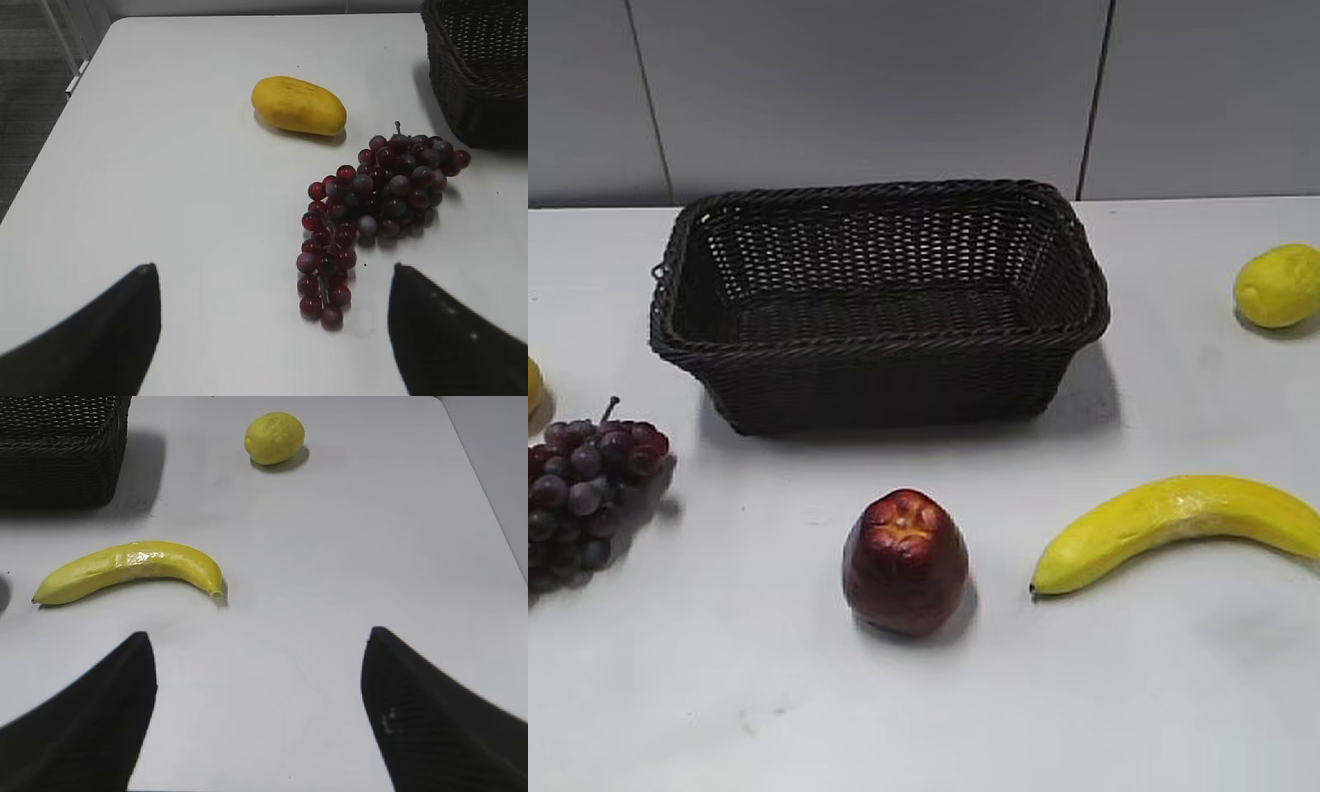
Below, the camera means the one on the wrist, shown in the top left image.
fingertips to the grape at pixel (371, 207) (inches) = 10.8
